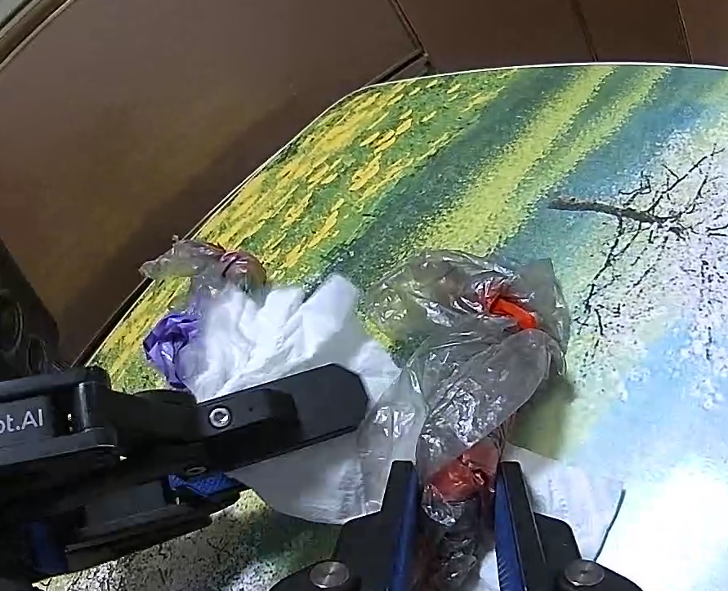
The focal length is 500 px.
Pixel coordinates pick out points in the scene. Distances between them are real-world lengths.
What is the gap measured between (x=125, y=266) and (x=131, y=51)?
0.23m

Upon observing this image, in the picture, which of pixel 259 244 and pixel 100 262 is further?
pixel 100 262

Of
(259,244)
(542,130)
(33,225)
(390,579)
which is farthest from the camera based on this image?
(33,225)

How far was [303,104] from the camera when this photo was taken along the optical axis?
0.55 meters

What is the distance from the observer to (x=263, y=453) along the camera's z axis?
0.13 metres

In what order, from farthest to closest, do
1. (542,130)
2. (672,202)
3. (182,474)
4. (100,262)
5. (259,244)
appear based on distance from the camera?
(100,262), (259,244), (542,130), (672,202), (182,474)

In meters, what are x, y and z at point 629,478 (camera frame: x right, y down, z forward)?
(0.064, 0.044, 0.104)

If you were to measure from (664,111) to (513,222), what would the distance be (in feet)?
0.32

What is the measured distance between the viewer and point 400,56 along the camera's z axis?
578 mm

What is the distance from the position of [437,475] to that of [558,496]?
0.113 ft

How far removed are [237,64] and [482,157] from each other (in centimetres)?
36.8

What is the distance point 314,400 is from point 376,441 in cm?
2.1

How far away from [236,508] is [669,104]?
0.851ft

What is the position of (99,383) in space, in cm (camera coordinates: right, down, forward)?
(-5.7, 1.7, 9.6)

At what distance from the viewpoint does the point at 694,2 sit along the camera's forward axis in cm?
70.6

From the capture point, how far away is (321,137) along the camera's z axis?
42.3 centimetres

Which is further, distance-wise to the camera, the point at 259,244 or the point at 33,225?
the point at 33,225

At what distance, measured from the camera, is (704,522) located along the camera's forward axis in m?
0.09

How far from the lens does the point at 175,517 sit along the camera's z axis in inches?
5.99

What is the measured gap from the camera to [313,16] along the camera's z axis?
1.682 ft

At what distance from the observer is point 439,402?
0.378ft

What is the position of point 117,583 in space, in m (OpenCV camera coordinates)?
(-0.123, 0.127, 0.188)

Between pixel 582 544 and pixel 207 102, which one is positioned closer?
pixel 582 544
